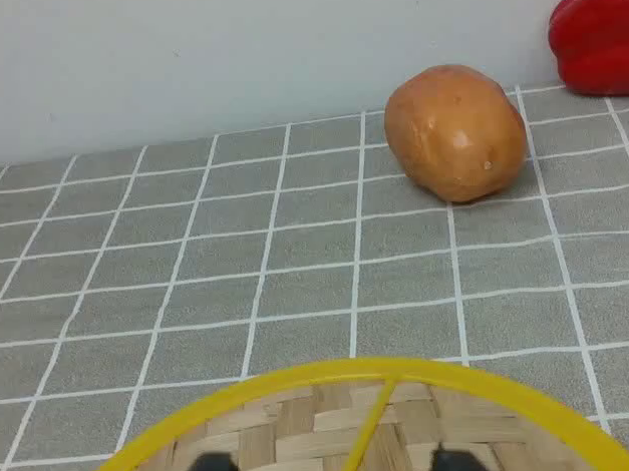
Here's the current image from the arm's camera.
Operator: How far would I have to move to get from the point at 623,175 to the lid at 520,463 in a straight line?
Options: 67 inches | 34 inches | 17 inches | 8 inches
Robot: 8 inches
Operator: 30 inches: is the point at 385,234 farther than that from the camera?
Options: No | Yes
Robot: No
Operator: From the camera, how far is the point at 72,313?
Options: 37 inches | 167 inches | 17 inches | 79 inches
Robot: 17 inches
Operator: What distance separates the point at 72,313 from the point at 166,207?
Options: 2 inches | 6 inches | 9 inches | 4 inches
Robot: 4 inches
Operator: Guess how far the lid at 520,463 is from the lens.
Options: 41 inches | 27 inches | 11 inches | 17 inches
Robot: 11 inches
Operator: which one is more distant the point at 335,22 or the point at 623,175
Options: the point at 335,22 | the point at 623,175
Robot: the point at 335,22
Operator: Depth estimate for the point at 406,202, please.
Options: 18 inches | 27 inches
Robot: 18 inches
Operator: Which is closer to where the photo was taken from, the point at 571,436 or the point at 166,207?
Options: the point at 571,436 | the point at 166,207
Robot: the point at 571,436
